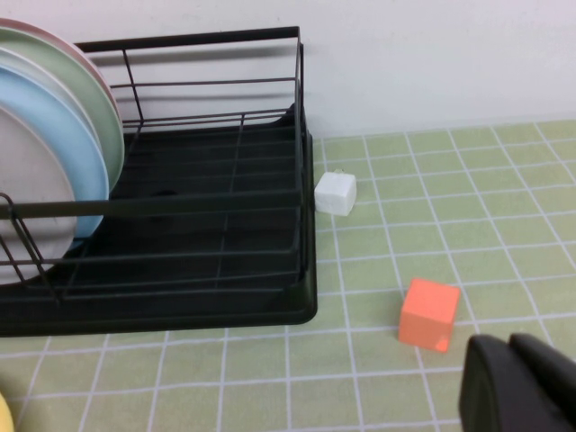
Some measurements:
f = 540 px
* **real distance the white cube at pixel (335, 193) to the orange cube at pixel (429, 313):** 0.192 metres
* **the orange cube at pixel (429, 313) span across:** 0.038 metres
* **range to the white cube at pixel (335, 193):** 0.563 metres
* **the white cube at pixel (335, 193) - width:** 0.045 metres
